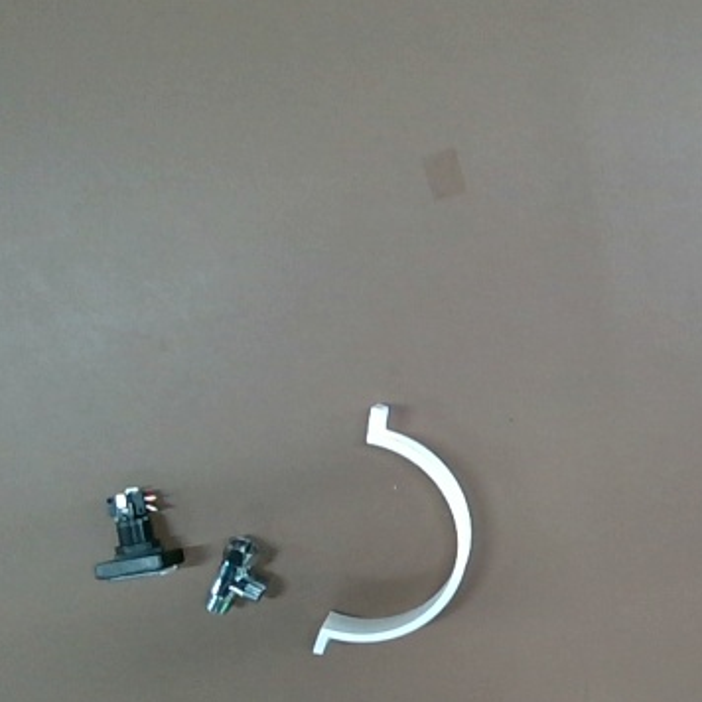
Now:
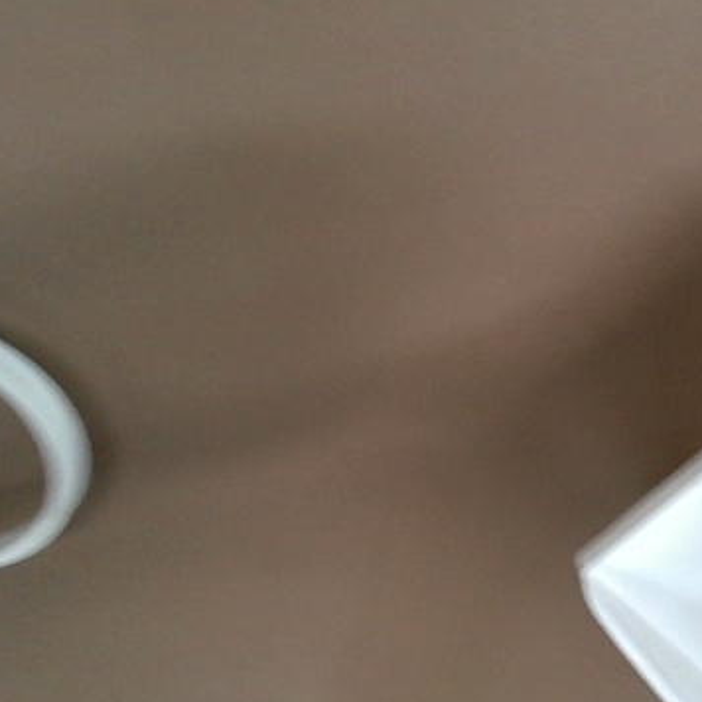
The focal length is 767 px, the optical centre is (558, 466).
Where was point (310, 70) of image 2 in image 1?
[700, 279]
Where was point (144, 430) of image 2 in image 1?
[523, 540]
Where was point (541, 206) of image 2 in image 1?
out of view
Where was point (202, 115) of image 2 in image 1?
[621, 307]
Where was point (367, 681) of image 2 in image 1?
out of view
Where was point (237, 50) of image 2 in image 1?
[654, 266]
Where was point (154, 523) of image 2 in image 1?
[509, 622]
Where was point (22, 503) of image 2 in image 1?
[416, 594]
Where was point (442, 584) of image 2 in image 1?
out of view
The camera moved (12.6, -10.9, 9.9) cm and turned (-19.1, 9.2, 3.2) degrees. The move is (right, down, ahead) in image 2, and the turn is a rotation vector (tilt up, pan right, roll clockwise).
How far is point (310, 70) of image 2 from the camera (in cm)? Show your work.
Match in image 1: (700, 279)
Lens distortion: small
Without the rotation = (700, 279) rotated by (19.1, -9.2, -3.2) degrees = (566, -28)
Parallax in x = 566 - 310 = 256 px
Pixels from centre = 566 - 558 = 8 px
Depth = (focal length × move right - pixels from centre × move ahead) / parallax = (767 × 12.6 - 8 × 9.9) / 256 = (9664.2 - 79.2) / 256 = 9585 / 256 = 37.4 cm
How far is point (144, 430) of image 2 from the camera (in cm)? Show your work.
Match in image 1: (523, 540)
Lens distortion: small
Without the rotation = (523, 540) rotated by (19.1, -9.2, -3.2) degrees = (391, 285)
Parallax in x = 391 - 144 = 247 px
Pixels from centre = 391 - 558 = -167 px
Depth = (focal length × move right - pixels from centre × move ahead) / parallax = (767 × 12.6 - (-167) × 9.9) / 247 = (9664.2 - (-1653.3)) / 247 = 11317.5 / 247 = 45.8 cm
